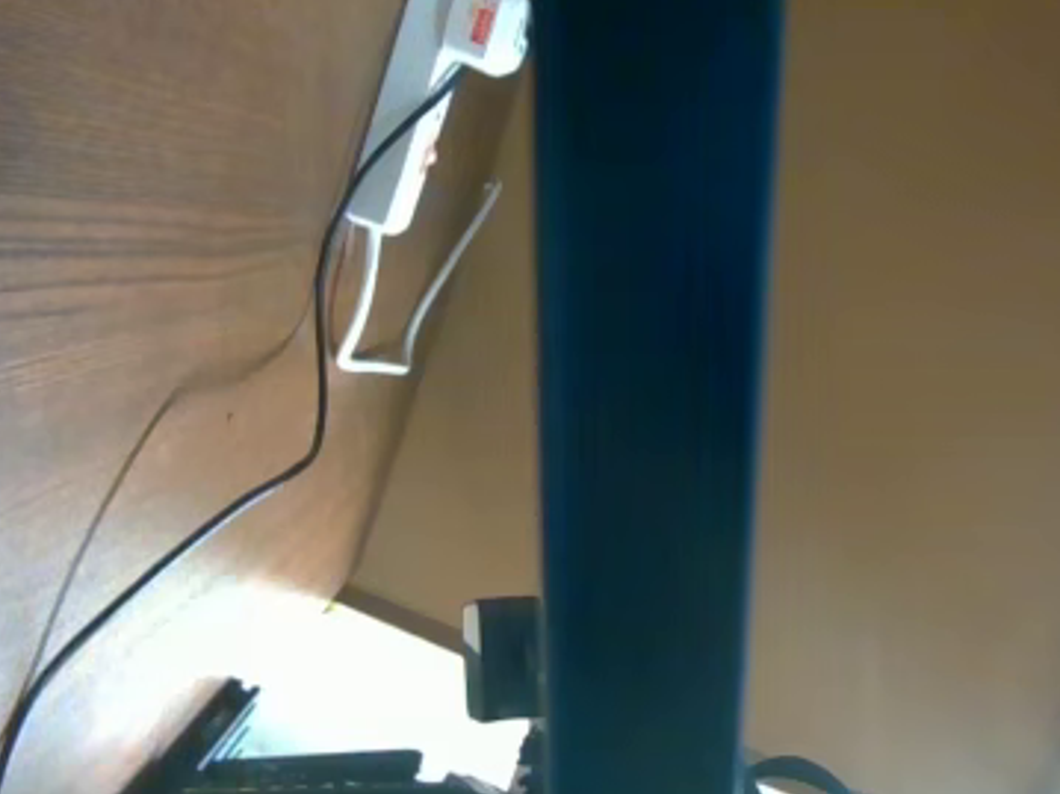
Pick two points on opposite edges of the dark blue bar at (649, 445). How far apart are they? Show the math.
True size ≈ 1.3 cm
Edges: (541, 445), (754, 445)
Size in the image = 754 - 541 = 213 px
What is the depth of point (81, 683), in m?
0.41
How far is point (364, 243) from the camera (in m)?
0.57
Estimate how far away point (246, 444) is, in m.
0.51
